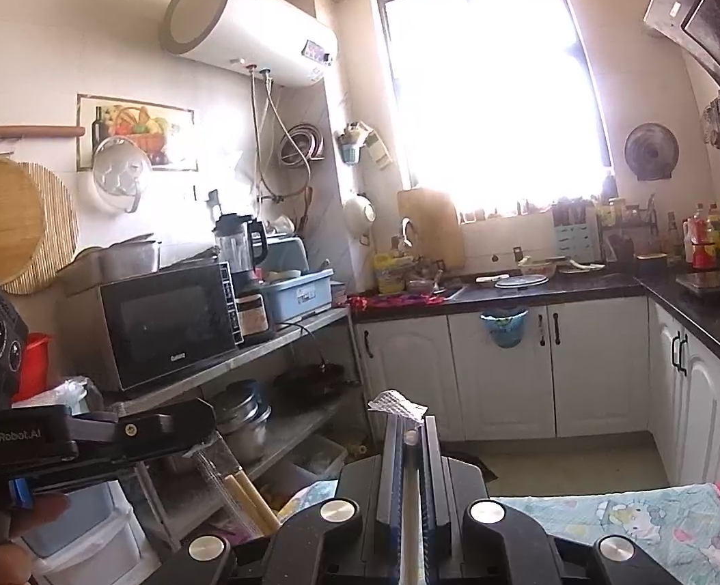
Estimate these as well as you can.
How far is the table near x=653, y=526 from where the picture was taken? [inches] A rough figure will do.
Close to 16in.
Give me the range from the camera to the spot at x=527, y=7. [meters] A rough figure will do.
Looks like 1.90m.
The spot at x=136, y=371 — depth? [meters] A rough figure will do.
Maybe 0.93m.
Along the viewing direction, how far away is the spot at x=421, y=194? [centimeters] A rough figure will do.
Roughly 222cm.
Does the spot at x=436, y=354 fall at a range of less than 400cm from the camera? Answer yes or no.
yes
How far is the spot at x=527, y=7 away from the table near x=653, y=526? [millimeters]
My estimate is 2564mm.
